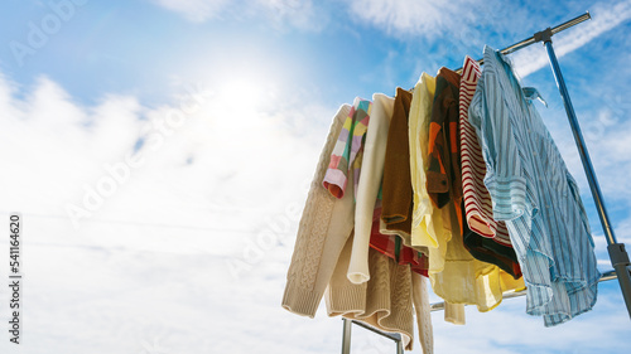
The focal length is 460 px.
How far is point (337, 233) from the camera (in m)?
1.353
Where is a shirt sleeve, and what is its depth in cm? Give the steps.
Position in the image: (499, 148)
Edges: (485, 56), (513, 218)
Size in the image = sqrt((513 - 485)^2 + (218 - 56)^2) = 164 px
Actual size: about 38.8 cm
Distance from the camera = focal length * actual size / size in the image = 460 * 38.8 / 164 = 108.8 cm
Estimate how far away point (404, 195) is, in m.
1.219
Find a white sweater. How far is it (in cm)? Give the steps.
Position in the image: (370, 184)
Edges: (355, 282), (383, 93)
Size in the image = sqrt((383 - 355)^2 + (282 - 93)^2) = 191 px
Actual size: about 56.4 cm
Distance from the camera = focal length * actual size / size in the image = 460 * 56.4 / 191 = 135.8 cm
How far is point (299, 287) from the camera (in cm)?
126.2
